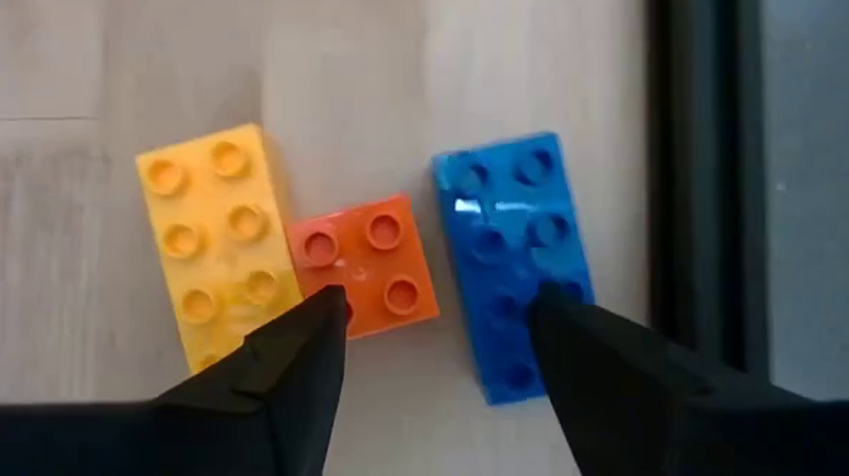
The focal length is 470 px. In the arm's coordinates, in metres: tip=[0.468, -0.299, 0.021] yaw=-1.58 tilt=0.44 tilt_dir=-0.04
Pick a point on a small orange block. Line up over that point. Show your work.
Small orange block: pixel (364, 265)
Where the gripper would land: (435, 300)
Offset right in the image ≈ -0.016 m
Offset up in the image ≈ 0.008 m
Image right, in the arm's axes = (cos(yaw), sin(yaw)) = (cos(-1.58), sin(-1.58)) = (-0.009, -1.000)
Image up, in the arm's axes = (-sin(yaw), cos(yaw)) = (1.000, -0.009)
Move = offset right · image right + offset up · image up = -0.016 · (-0.009, -1.000) + 0.008 · (1.000, -0.009) = (0.008, 0.016) m
Goal = tip + move = (0.468, -0.299) + (0.008, 0.016) = (0.476, -0.283) m
Distance to move = √(0.008² + 0.016²) = 0.018 m
Lined up before moving (within 0.02 m)? 0.018 < 0.02, so yes
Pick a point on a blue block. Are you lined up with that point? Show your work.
Blue block: pixel (517, 259)
Where the gripper would land: (435, 300)
Offset right in the image ≈ 0.018 m
Offset up in the image ≈ 0.009 m
Image right, in the arm's axes = (cos(yaw), sin(yaw)) = (cos(-1.58), sin(-1.58)) = (-0.009, -1.000)
Image up, in the arm's axes = (-sin(yaw), cos(yaw)) = (1.000, -0.009)
Move = offset right · image right + offset up · image up = 0.018 · (-0.009, -1.000) + 0.009 · (1.000, -0.009) = (0.009, -0.018) m
Goal = tip + move = (0.468, -0.299) + (0.009, -0.018) = (0.477, -0.317) m
Distance to move = √(0.009² + (-0.018)²) = 0.02012 m
Lined up (within 0.02 m)? 0.02012 ≥ 0.02, so no
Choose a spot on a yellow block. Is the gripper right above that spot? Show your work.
Yellow block: pixel (210, 238)
Where the gripper would land: (435, 300)
Offset right in the image ≈ -0.051 m
Offset up in the image ≈ 0.015 m
Image right, in the arm's axes = (cos(yaw), sin(yaw)) = (cos(-1.58), sin(-1.58)) = (-0.009, -1.000)
Image up, in the arm's axes = (-sin(yaw), cos(yaw)) = (1.000, -0.009)
Move = offset right · image right + offset up · image up = -0.051 · (-0.009, -1.000) + 0.015 · (1.000, -0.009) = (0.015, 0.051) m
Goal = tip + move = (0.468, -0.299) + (0.015, 0.051) = (0.483, -0.248) m
Distance to move = √(0.015² + 0.051²) = 0.053 m
Lined up (within 0.02 m)? 0.053 ≥ 0.02, so no
